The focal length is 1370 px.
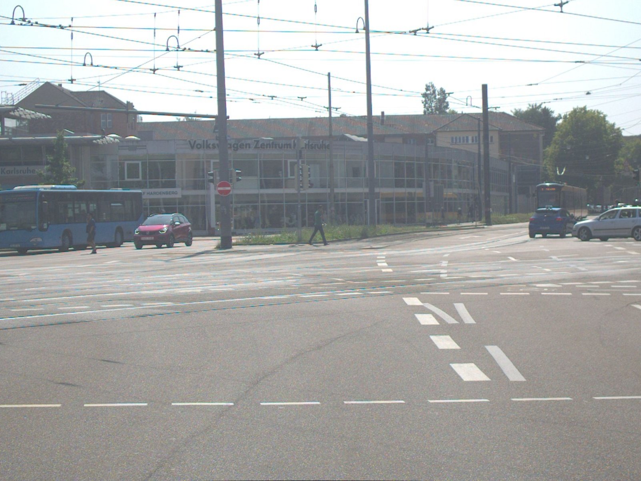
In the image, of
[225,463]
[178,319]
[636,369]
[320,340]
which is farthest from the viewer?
[178,319]

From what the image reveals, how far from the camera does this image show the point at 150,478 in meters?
8.03

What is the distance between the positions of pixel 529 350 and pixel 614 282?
1127 cm

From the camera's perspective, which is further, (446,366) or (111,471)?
(446,366)

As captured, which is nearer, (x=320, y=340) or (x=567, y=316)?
(x=320, y=340)

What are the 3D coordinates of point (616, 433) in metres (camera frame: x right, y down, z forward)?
(2.11, 1.37, 9.80)

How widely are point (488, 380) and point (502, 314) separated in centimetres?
692

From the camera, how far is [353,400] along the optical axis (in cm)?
1155

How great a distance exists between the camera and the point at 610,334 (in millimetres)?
17397

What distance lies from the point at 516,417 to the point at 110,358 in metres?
5.54

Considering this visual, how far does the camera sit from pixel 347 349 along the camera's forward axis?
15.7m

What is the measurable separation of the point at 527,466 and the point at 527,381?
4.32 metres

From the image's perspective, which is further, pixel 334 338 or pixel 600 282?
pixel 600 282

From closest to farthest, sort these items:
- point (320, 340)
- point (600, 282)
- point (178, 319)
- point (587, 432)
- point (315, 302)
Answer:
1. point (587, 432)
2. point (320, 340)
3. point (178, 319)
4. point (315, 302)
5. point (600, 282)

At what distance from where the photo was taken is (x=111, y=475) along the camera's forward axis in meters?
8.13

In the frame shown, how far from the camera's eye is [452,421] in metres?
10.4

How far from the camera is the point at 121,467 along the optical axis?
8.29 meters

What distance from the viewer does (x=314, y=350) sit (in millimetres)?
15643

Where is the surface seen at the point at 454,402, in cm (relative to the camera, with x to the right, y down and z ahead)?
(111, 133, 1137)

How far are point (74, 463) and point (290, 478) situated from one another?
141cm

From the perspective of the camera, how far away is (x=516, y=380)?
12.9 metres

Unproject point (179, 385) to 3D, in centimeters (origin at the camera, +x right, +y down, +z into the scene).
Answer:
(-128, 131, 1247)

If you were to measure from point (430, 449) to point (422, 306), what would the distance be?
39.6 feet
